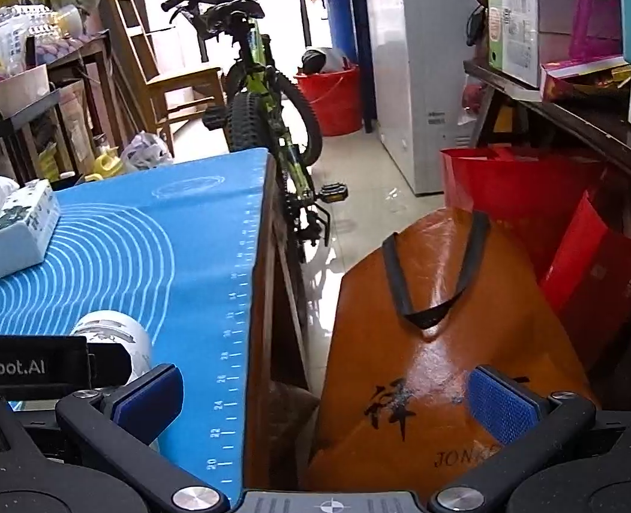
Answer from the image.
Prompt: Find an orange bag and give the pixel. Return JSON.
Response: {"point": [428, 324]}

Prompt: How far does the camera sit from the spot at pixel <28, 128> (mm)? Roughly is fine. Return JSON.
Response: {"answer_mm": 1091}

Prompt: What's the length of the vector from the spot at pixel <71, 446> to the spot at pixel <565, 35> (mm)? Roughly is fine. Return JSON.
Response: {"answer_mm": 825}

